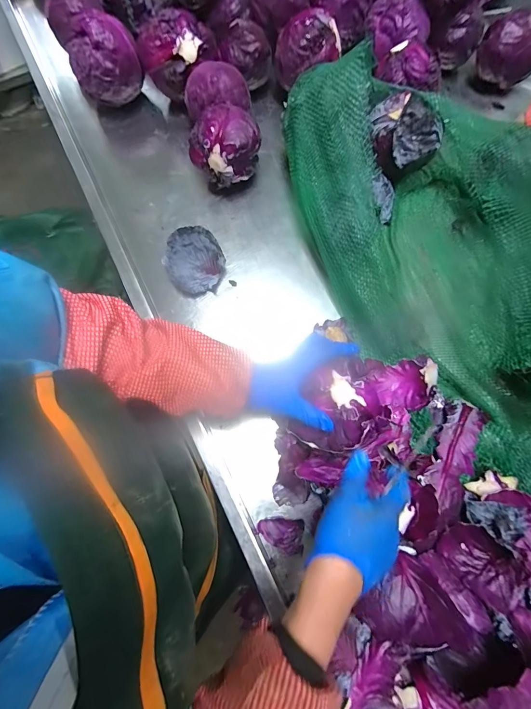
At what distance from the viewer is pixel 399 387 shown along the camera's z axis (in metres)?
0.498

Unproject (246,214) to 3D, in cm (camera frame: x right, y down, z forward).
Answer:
(-3.4, -25.0, 60.0)

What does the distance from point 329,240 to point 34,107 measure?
1.832 metres

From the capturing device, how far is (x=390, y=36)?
0.572 metres

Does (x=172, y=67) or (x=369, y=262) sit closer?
(x=369, y=262)

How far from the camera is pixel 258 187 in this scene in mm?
613

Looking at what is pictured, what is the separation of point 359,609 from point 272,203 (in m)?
0.636

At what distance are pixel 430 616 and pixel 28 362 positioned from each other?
20.75 inches

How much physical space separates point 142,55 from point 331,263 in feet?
1.634

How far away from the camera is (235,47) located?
58.3 centimetres

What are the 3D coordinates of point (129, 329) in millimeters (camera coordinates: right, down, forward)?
(-141, -26, 348)

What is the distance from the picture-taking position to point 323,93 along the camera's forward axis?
489 mm

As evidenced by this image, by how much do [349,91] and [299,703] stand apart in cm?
68.0

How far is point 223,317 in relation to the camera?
0.564 m

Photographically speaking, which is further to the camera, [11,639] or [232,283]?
[232,283]

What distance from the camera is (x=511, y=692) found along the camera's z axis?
33.4 cm

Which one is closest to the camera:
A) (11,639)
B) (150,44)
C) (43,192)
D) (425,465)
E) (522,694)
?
(11,639)

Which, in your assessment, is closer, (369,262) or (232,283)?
(369,262)

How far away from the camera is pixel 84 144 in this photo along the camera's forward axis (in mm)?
627

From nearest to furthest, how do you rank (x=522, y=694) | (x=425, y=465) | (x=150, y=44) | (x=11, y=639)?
(x=11, y=639) < (x=522, y=694) < (x=425, y=465) < (x=150, y=44)

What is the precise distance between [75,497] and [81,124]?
727 millimetres

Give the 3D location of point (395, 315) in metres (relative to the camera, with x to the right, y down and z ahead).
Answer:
(0.193, -0.058, 0.499)

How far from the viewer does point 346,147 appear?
1.611ft
